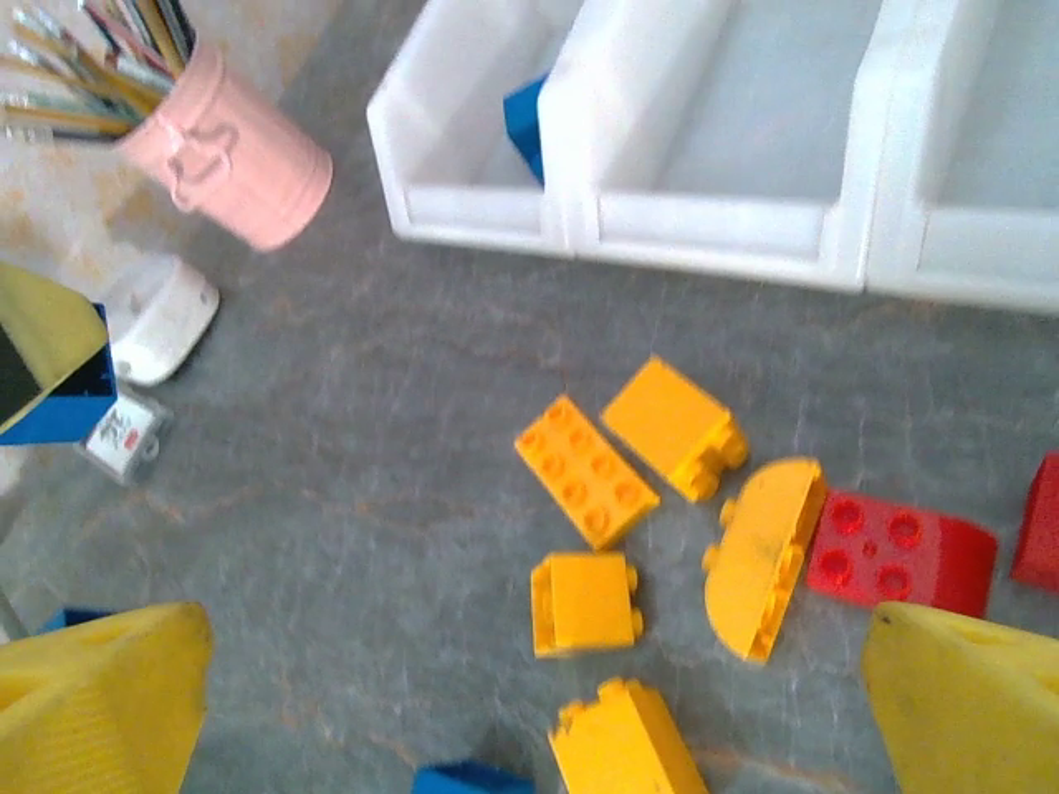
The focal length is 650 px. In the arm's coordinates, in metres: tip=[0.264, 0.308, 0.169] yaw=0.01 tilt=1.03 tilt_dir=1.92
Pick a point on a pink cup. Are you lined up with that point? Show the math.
Pink cup: at (229, 157)
Where the gripper would land if lowered vertically: (767, 688)
Gap right in the image ~ -0.262 m
Gap up in the image ~ 0.310 m
Image right, in the arm's axes = (cos(yaw), sin(yaw)) = (cos(0.01), sin(0.01)) = (1.000, 0.010)
Image up, in the arm's axes = (-sin(yaw), cos(yaw)) = (-0.010, 1.000)
Move = gap right * image right + gap up * image up = -0.262 * (1.000, 0.010) + 0.310 * (-0.010, 1.000) = (-0.265, 0.307) m
New position = tip + move = (0.264, 0.308) + (-0.265, 0.307) = (-0.001, 0.615) m
Distance to move = sqrt((-0.265)**2 + 0.307**2) = 0.406 m
Lined up (within 0.02 m)? 0.406 >= 0.02, so no
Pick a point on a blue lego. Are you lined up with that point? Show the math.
Blue lego: at (520, 106)
Where the gripper would land if lowered vertically: (767, 688)
Gap right in the image ~ -0.070 m
Gap up in the image ~ 0.279 m
Image right, in the arm's axes = (cos(yaw), sin(yaw)) = (cos(0.01), sin(0.01)) = (1.000, 0.010)
Image up, in the arm's axes = (-sin(yaw), cos(yaw)) = (-0.010, 1.000)
Move = gap right * image right + gap up * image up = -0.070 * (1.000, 0.010) + 0.279 * (-0.010, 1.000) = (-0.073, 0.278) m
New position = tip + move = (0.264, 0.308) + (-0.073, 0.278) = (0.191, 0.586) m
Distance to move = sqrt((-0.073)**2 + 0.278**2) = 0.287 m
Lined up (within 0.02 m)? 0.287 >= 0.02, so no
